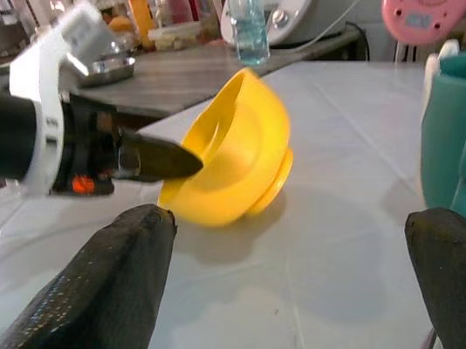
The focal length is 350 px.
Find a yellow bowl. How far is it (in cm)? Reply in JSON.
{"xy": [239, 137], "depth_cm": 20.5}
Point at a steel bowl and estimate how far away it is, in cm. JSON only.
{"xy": [106, 71], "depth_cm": 75.4}
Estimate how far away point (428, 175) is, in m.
0.199
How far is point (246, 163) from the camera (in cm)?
20.8
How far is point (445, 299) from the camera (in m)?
0.080
